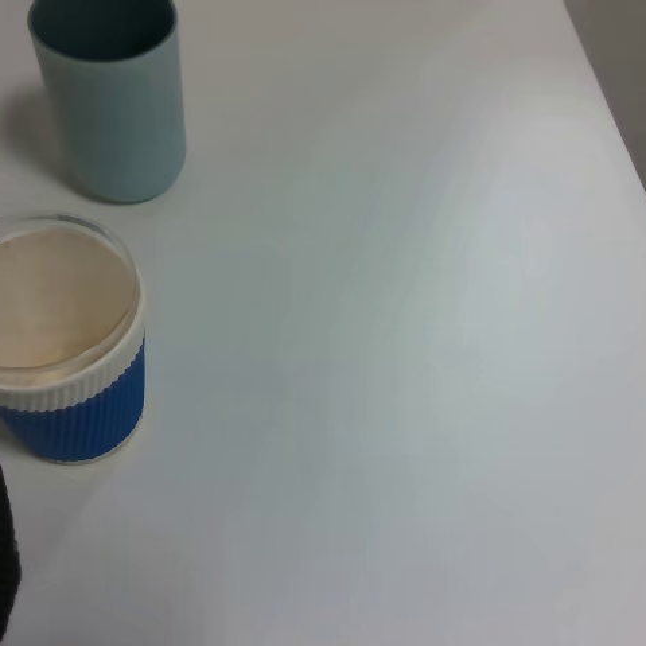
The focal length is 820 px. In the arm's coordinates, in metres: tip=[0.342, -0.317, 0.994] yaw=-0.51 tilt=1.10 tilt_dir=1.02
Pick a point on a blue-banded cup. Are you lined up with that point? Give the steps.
Blue-banded cup: at (59, 397)
Going straight down, the gripper lands: below the picture
Offset right in the picture: about -0.084 m
Offset up in the picture: about 0.116 m
Picture right, in the arm's axes = (cos(yaw), sin(yaw)) = (cos(-0.51), sin(-0.51)) = (0.873, -0.488)
Picture up, in the arm's axes = (-sin(yaw), cos(yaw)) = (0.488, 0.873)
Move = offset right * picture right + offset up * picture up = -0.084 * (0.873, -0.488) + 0.116 * (0.488, 0.873) = (-0.017, 0.142) m
New position = tip + move = (0.342, -0.317) + (-0.017, 0.142) = (0.325, -0.175) m
Length of the move = sqrt((-0.017)^2 + 0.142^2) = 0.143 m
Lined up (within 0.02 m)? 0.143 >= 0.02, so no
